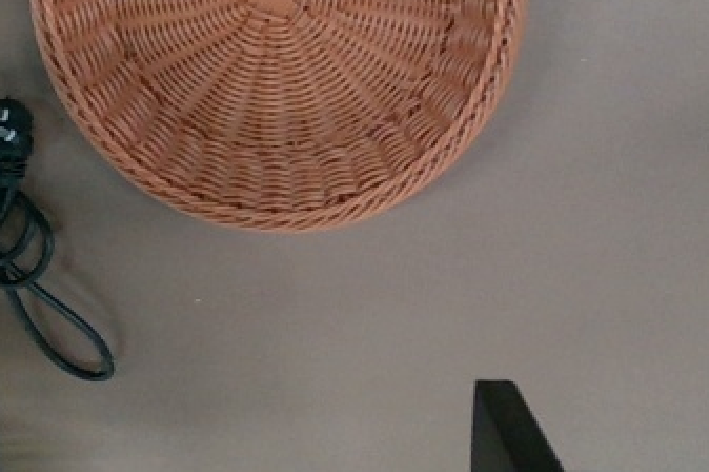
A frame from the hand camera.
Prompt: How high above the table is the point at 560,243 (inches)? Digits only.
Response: 0.0

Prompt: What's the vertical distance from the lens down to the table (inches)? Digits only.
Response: 20.9

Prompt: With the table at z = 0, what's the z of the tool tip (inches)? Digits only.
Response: 15.4

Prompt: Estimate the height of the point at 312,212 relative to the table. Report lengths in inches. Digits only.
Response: 2.1

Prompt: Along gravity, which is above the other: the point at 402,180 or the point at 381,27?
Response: point at 402,180

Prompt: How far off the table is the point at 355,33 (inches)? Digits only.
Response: 0.6

